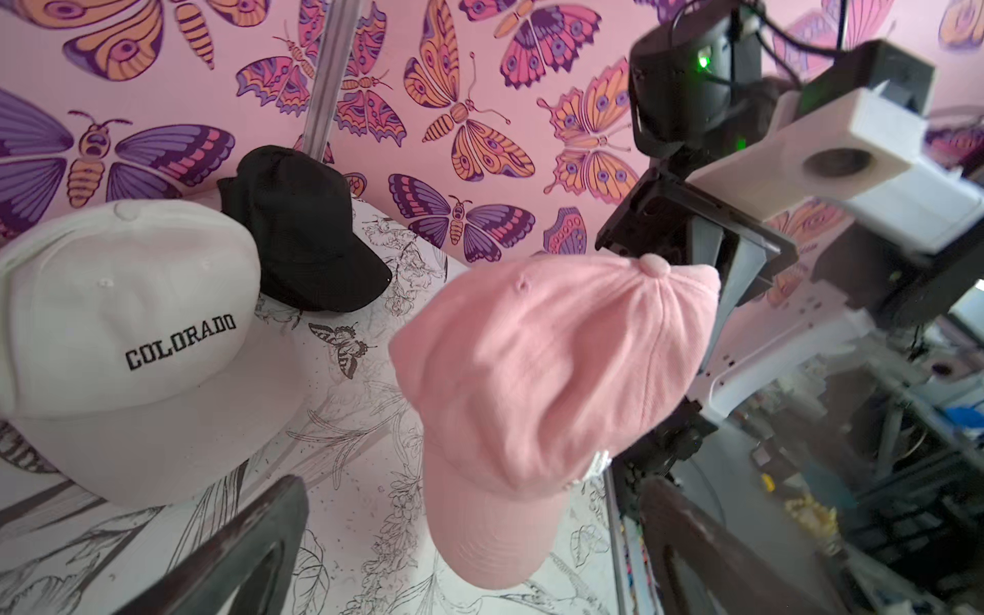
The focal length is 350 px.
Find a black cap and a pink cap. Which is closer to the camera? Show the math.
Black cap: at (285, 197), depth ≈ 39.9 cm
Pink cap: at (548, 357), depth ≈ 16.2 cm
Comparison: 16.2 < 39.9
Closer: pink cap
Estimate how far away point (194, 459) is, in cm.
28.0
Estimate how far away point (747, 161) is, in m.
0.177
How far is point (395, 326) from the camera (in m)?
0.517
